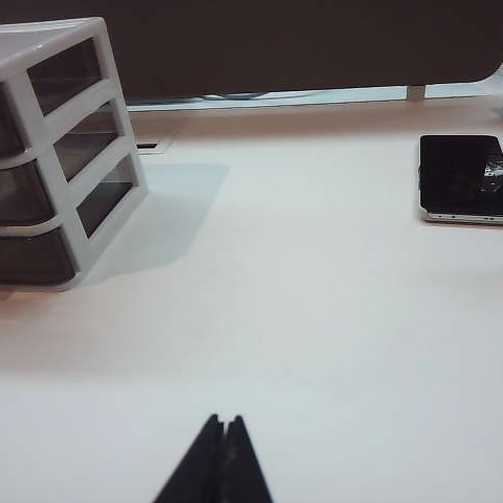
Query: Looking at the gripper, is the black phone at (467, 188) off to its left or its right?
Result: Right for the black phone at (467, 188).
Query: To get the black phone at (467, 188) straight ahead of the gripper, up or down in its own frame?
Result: Shift down.
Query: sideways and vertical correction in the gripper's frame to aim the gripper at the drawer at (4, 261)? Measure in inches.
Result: Shift 7.3 in left and 4.0 in down.
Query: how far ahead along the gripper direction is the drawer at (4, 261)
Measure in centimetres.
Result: Approximately 21.9 cm.
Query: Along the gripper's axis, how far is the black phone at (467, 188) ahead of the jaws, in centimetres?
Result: 31.8 cm in the pointing direction.
